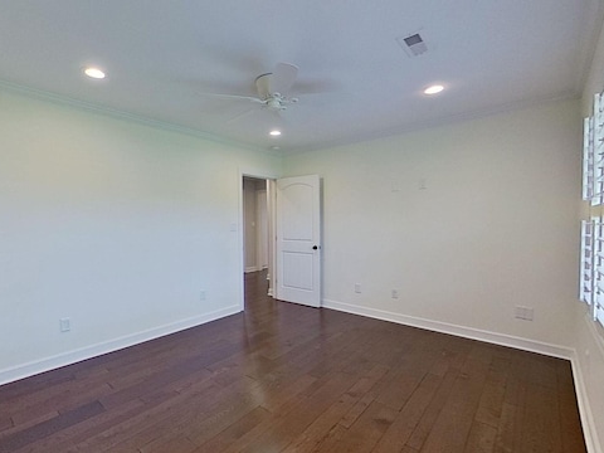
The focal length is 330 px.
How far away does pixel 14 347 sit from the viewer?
2.52 meters

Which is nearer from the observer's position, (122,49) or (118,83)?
(122,49)

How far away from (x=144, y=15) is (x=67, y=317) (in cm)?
266

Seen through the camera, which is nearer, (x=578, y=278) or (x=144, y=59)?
(x=144, y=59)

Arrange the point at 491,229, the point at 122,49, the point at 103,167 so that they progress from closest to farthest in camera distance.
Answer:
the point at 122,49 → the point at 103,167 → the point at 491,229

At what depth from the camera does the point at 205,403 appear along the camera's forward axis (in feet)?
7.69

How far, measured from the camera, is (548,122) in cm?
339

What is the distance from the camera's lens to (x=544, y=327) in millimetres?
3464

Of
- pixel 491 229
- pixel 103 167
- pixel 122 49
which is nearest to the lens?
pixel 122 49

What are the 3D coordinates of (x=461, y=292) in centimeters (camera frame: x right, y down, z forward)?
(178, 75, 391)

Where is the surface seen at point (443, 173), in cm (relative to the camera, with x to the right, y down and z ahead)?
(163, -62, 400)

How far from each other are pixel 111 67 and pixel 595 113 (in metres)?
3.31

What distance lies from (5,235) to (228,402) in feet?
7.45

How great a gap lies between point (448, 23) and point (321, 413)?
260 cm

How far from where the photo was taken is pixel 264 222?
327 inches

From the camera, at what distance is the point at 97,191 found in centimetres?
309

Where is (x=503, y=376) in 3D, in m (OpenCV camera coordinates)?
(1.68, 1.27, 2.94)

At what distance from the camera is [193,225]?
402 cm

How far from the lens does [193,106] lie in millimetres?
3166

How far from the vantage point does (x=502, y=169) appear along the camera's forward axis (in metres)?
3.64

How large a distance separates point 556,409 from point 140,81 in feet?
13.0

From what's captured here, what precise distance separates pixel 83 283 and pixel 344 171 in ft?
11.6

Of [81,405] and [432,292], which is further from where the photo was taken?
[432,292]
